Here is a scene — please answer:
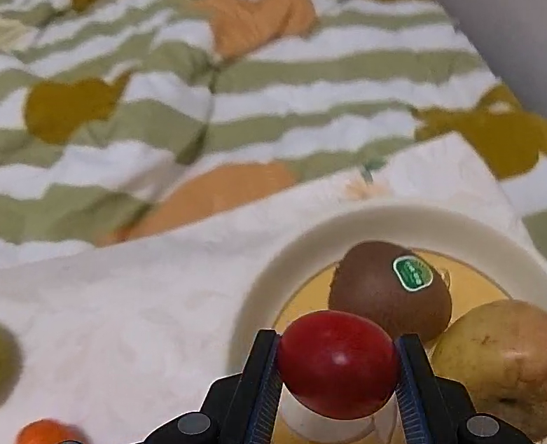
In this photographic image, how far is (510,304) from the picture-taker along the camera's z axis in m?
0.165

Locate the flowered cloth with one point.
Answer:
(119, 324)

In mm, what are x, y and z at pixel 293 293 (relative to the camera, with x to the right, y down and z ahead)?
(11, 38, 229)

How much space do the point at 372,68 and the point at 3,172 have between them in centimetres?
58.8

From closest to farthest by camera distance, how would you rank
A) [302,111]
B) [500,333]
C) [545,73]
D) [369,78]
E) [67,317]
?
[500,333]
[67,317]
[302,111]
[369,78]
[545,73]

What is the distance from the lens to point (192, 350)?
0.223m

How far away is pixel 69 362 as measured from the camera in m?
0.216

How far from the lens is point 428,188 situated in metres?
0.279

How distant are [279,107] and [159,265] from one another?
41.0 cm

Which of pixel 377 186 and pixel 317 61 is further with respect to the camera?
pixel 317 61

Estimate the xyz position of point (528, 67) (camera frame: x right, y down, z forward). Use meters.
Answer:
(0.520, -0.332, 0.745)

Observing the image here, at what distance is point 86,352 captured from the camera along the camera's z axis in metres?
0.220

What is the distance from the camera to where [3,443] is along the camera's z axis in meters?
0.187

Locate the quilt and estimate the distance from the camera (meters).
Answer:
[119, 86], 0.596 meters

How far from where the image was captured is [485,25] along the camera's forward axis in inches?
33.34

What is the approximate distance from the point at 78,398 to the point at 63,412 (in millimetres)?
12

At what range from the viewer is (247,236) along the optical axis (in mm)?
275

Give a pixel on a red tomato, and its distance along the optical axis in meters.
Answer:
(337, 364), 0.097 meters

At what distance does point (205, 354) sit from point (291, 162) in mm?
303

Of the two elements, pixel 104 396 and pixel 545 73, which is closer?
pixel 104 396
